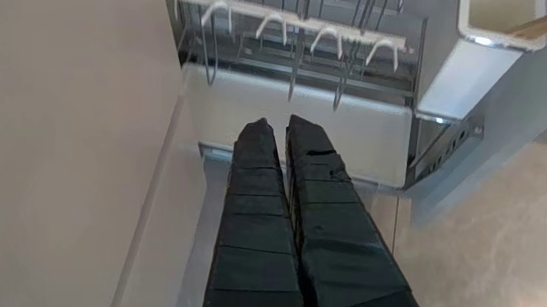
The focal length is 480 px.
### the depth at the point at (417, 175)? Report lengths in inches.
30.6 in

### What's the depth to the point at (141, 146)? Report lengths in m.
0.431 m

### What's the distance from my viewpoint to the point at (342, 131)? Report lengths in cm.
81.3 cm

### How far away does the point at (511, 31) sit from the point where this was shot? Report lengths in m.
0.440 m

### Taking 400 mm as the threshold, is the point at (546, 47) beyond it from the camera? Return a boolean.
true

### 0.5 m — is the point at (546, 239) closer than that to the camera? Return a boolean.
false

